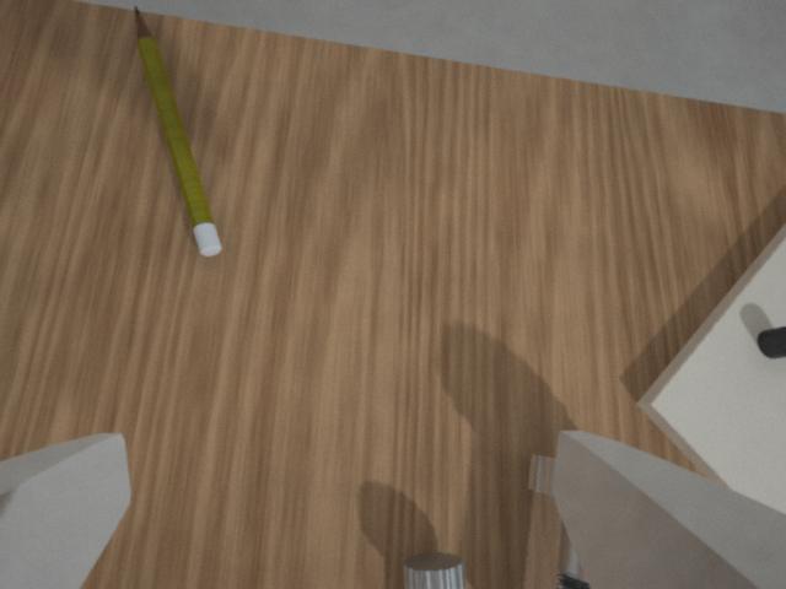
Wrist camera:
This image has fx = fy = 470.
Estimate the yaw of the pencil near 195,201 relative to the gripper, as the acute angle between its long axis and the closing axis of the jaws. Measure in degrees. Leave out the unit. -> 70
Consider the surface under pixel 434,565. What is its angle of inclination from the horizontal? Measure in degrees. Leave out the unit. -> 89
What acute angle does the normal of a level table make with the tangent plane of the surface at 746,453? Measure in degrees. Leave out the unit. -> 90
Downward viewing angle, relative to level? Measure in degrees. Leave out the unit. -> 73
